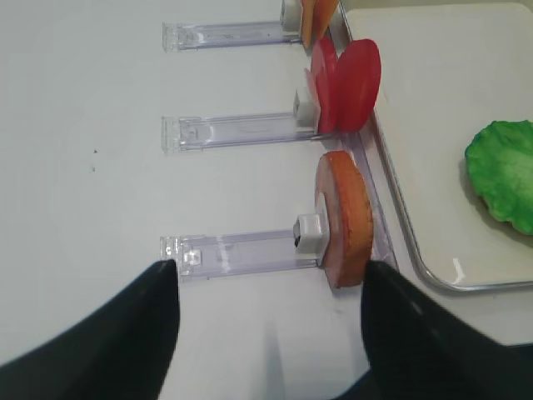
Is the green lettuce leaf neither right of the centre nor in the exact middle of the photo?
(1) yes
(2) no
(2)
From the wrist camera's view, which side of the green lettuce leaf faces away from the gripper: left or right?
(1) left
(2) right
(2)
